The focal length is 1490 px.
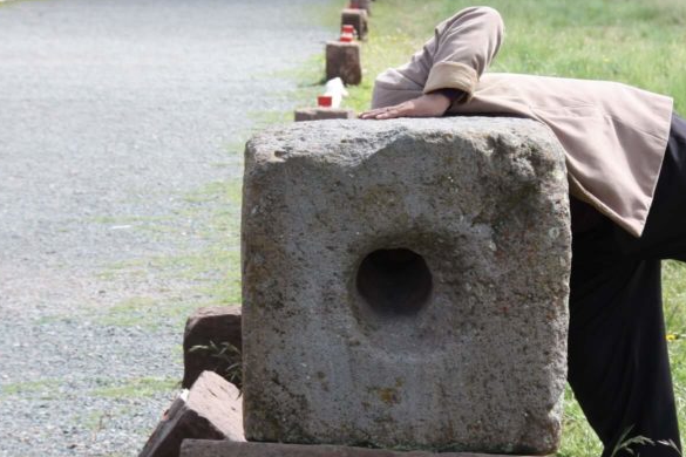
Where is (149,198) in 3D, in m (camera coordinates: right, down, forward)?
(-1.21, -0.19, 9.39)

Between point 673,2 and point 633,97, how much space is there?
16.9 metres

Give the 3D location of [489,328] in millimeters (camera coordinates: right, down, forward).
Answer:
(384, 263, 3874)

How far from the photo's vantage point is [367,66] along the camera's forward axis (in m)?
13.9

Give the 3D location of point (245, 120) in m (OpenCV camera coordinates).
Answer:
(-0.79, -0.88, 12.11)

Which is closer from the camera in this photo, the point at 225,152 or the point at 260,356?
the point at 260,356

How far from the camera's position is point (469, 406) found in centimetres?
393

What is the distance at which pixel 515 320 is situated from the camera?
386 cm

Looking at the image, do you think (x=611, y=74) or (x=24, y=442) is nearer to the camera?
(x=24, y=442)

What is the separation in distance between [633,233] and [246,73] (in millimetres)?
11250

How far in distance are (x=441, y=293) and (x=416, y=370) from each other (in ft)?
0.70

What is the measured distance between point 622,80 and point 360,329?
881cm

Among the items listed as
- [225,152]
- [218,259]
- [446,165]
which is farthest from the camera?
[225,152]

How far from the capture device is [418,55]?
4.37 meters

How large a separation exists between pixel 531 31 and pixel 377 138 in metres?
12.9

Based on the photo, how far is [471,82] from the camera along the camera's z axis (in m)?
4.05

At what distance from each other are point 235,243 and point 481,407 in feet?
14.0

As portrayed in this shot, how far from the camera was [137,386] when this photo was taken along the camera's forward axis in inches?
227

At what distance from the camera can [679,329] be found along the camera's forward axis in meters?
6.24

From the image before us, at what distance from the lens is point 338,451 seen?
3.92 meters

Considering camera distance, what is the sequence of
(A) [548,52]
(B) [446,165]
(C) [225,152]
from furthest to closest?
(A) [548,52]
(C) [225,152]
(B) [446,165]

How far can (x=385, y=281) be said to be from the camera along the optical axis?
417 cm

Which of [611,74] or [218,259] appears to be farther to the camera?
[611,74]
